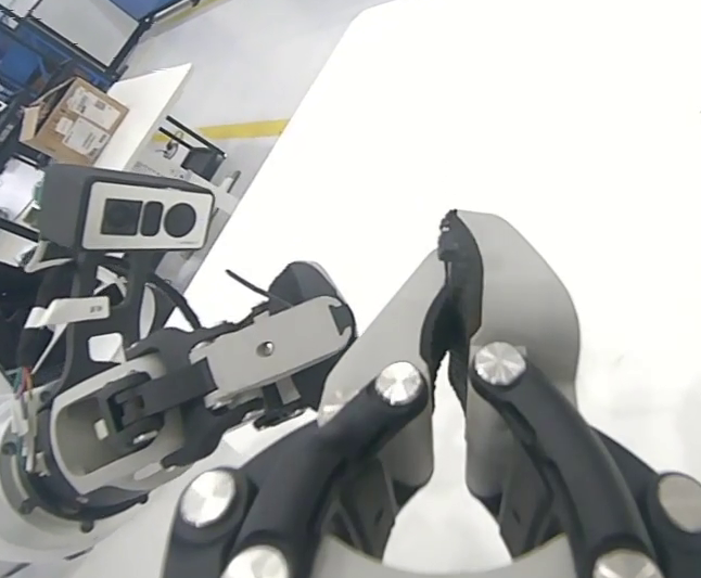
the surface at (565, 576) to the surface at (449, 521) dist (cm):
27.7
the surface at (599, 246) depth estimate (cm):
29.5
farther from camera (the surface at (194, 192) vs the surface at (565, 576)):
surface at (194, 192)
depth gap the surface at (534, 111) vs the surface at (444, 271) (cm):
26.7
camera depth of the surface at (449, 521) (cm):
31.1
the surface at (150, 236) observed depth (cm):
27.5
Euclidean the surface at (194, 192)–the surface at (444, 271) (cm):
20.0
